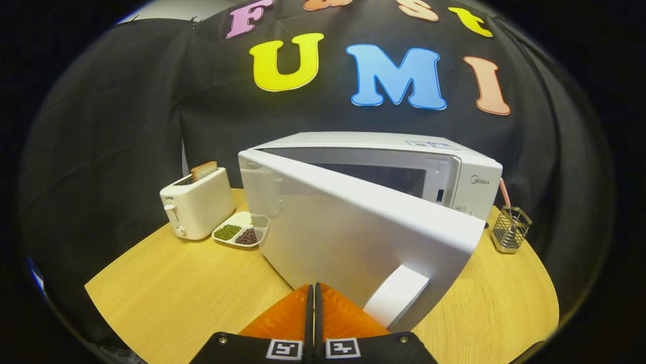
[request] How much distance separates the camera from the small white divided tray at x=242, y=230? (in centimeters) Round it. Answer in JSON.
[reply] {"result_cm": 48}
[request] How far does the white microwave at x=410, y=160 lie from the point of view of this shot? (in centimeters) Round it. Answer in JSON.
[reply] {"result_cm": 26}
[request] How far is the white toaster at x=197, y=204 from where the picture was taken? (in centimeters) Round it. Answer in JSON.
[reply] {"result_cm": 44}
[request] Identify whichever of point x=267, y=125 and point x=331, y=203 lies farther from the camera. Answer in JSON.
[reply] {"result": "point x=267, y=125"}
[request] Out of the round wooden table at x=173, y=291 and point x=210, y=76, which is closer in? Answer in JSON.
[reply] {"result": "round wooden table at x=173, y=291"}
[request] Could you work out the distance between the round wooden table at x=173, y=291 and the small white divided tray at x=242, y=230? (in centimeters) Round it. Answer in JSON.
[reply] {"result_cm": 26}
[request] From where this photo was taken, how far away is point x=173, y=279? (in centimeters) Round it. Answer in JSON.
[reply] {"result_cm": 30}
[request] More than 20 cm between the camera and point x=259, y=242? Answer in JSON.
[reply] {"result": true}
